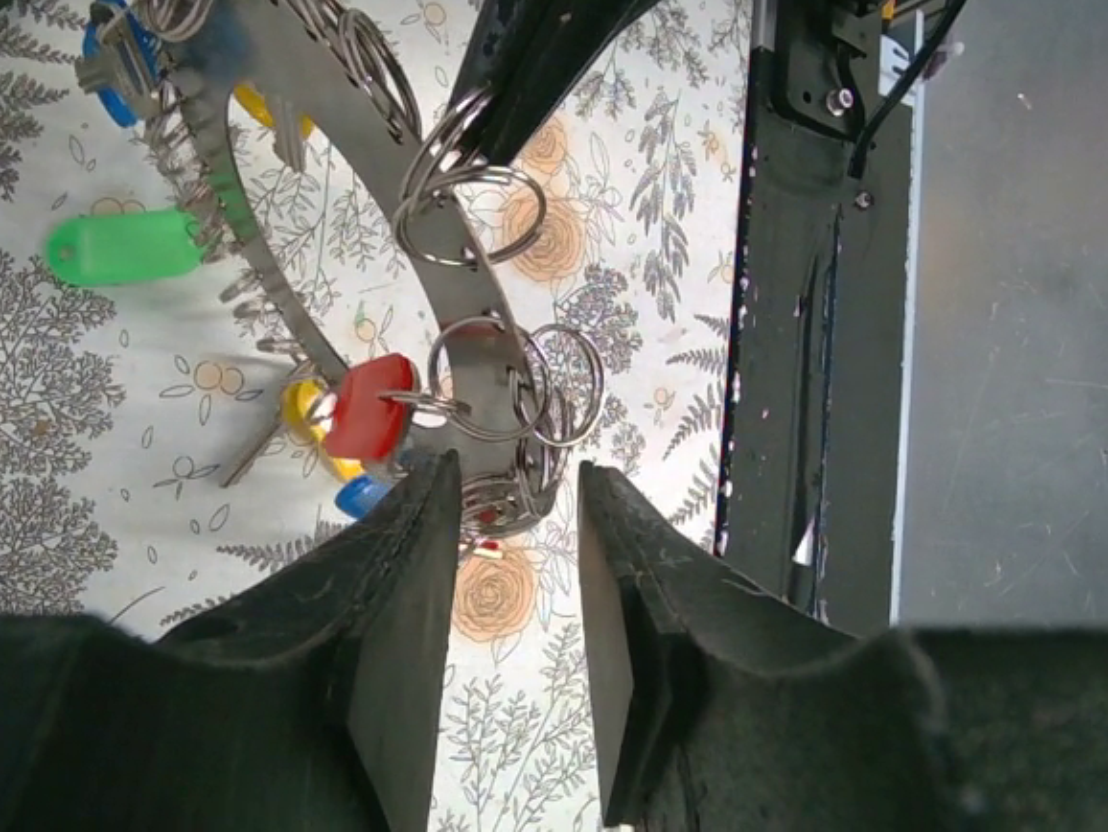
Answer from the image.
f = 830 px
[request] Give me the width of the green key at [104, 248], please.
[reply] From the image, the width of the green key at [104, 248] is estimated at 2.1 centimetres.
[request] Of the small red key at [370, 418] and the yellow key at [301, 392], which one is farther from the camera?
[reply] Ranking the yellow key at [301, 392] and the small red key at [370, 418] by depth, the farther comes out as the yellow key.
[request] Estimate the distance that separates the green key at [104, 248] and the yellow key at [301, 392].
[reply] The Euclidean distance from the green key at [104, 248] to the yellow key at [301, 392] measures 7.7 centimetres.
[request] The green key at [104, 248] is how far from the camera?
[reply] The distance from the camera to the green key at [104, 248] is 25.8 centimetres.
